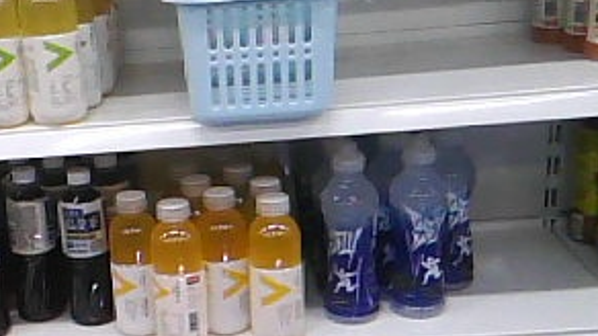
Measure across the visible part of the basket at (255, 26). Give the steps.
Actual size ~ 16.2 cm
Endpoints: (180, 34), (335, 19)
Apparent size = sqrt((335 - 180)**2 + (34 - 19)**2) = 156 px
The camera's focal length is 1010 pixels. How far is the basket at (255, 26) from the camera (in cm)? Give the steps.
Distance = focal length * actual size / apparent size = 1010 * 16.2 / 156 = 104.9 cm
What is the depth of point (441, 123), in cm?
112.9
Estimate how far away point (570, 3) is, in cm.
128.7
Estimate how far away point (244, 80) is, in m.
1.082
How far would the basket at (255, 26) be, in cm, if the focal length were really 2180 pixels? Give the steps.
Distance = focal length * actual size / apparent size = 2180 * 16.2 / 156 = 226.4 cm
